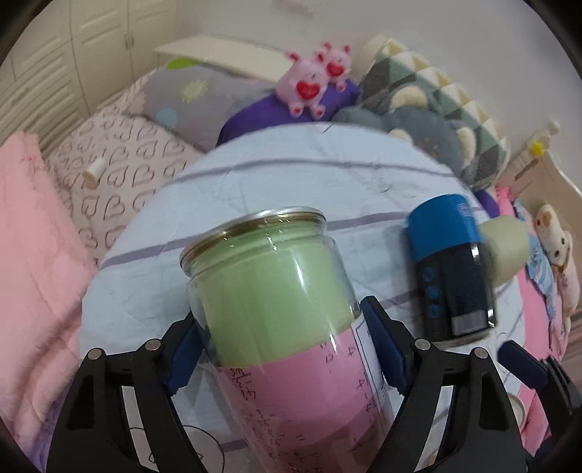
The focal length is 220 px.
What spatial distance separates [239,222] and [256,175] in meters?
0.103

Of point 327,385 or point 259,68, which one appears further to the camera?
point 259,68

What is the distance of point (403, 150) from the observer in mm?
244

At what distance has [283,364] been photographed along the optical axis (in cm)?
6.5

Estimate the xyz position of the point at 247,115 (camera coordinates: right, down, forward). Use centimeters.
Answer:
(-8.3, -26.1, 41.9)

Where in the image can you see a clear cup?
(284,320)

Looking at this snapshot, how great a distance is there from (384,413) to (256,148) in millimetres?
204

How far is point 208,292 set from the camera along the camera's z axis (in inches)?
3.04

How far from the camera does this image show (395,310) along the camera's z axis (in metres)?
0.147

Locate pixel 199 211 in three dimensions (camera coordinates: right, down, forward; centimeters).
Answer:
(-5.8, -1.9, 14.3)

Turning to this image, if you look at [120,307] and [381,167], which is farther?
[381,167]

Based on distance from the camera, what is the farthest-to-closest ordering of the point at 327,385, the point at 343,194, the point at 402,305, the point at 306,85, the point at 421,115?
the point at 421,115 → the point at 306,85 → the point at 343,194 → the point at 402,305 → the point at 327,385

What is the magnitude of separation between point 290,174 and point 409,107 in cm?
67.4

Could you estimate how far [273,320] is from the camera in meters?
0.069

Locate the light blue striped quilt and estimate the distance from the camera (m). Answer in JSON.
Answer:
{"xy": [298, 181], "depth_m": 0.175}

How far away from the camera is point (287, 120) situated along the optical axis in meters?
0.436

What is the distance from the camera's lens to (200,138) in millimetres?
673

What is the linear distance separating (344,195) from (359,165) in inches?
1.91

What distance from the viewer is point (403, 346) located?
0.069m
